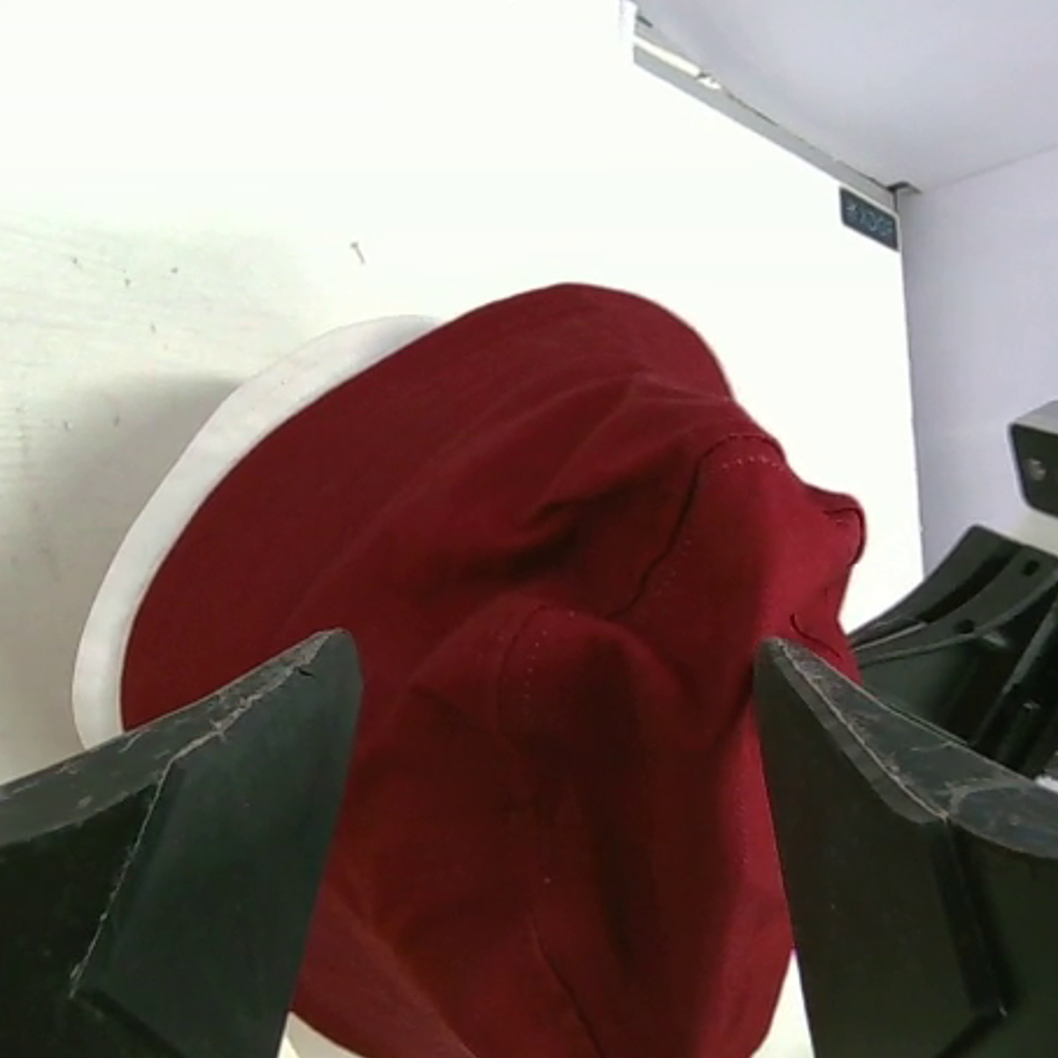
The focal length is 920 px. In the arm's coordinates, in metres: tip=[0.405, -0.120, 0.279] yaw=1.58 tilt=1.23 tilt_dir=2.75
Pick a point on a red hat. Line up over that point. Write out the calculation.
Red hat: at (553, 534)
Where the gripper would land: (42, 681)
Error right in the picture ≈ 0.022 m
Error up in the picture ≈ 0.026 m
Picture right, in the arm's axes = (cos(yaw), sin(yaw)) = (cos(1.58), sin(1.58)) = (-0.009, 1.000)
Picture up, in the arm's axes = (-sin(yaw), cos(yaw)) = (-1.000, -0.009)
Move = error right × picture right + error up × picture up = 0.022 × (-0.009, 1.000) + 0.026 × (-1.000, -0.009) = (-0.026, 0.022) m
Target = tip + move = (0.405, -0.120) + (-0.026, 0.022) = (0.379, -0.098) m
Distance to move = √((-0.026)² + 0.022²) = 0.034 m
Lined up before the move (within 0.02 m)? 0.034 ≥ 0.02, so no
